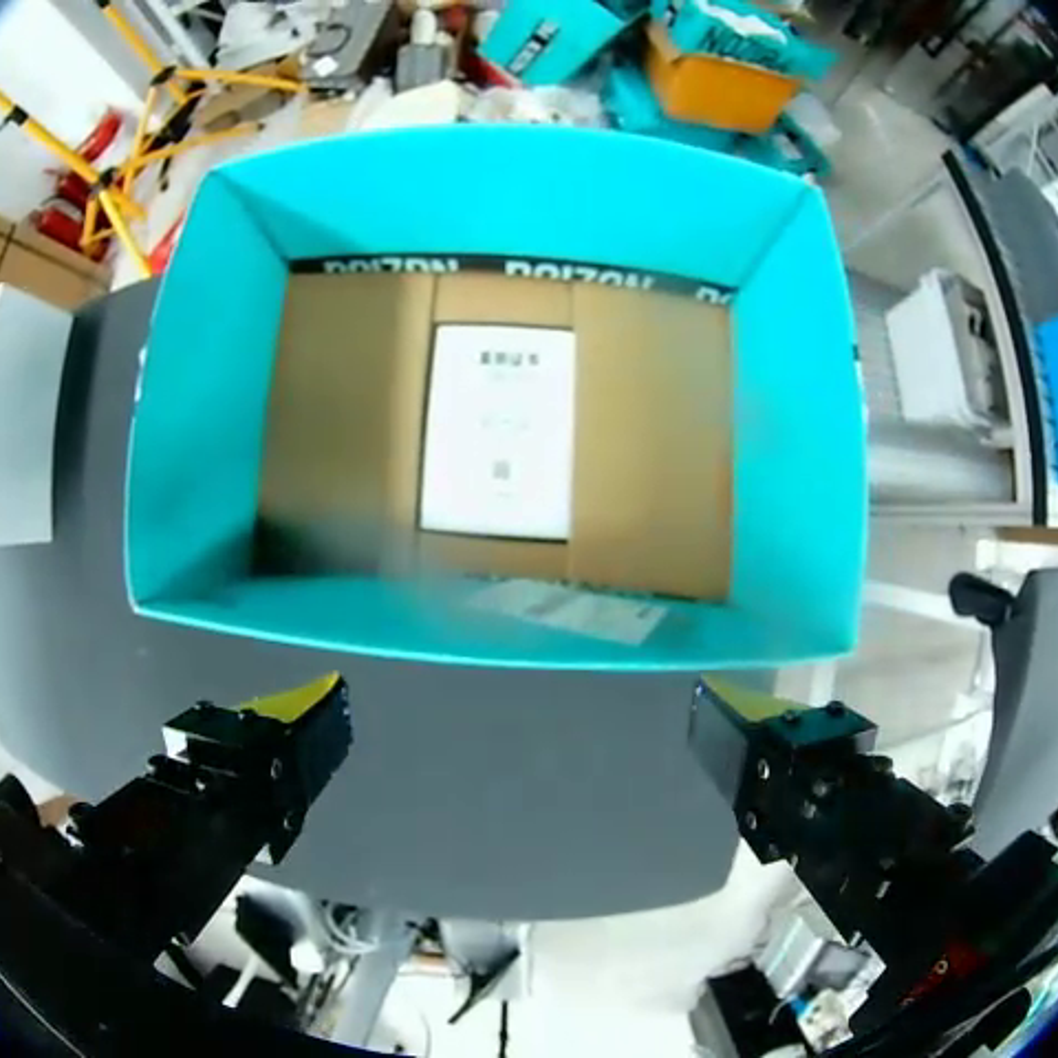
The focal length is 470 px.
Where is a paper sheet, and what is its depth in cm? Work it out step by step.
Position in the image: (497, 428)
Edge pixels: (494, 537), (505, 328)
Apparent size = √((505 - 494)² + (537 - 328)²) = 209 px
True size ≈ 16.3 cm
Depth = focal length · true size / apparent size = 470 · 16.3 / 209 = 36.7 cm
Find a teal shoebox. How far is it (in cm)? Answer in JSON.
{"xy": [479, 620], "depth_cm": 24.3}
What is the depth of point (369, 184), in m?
0.237
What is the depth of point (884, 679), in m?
0.413
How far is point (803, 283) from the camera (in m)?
0.236
